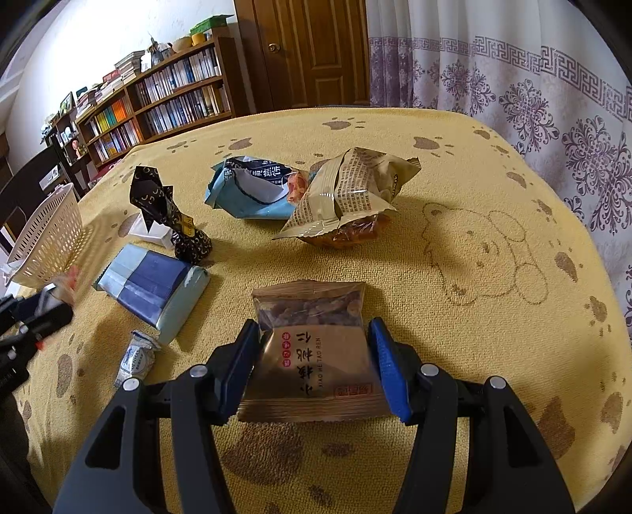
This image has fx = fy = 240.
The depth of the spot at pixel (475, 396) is 6cm.
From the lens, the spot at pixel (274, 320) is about 11cm away.
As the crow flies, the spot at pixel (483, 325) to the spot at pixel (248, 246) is 17cm.
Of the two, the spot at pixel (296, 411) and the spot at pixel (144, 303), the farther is the spot at pixel (144, 303).
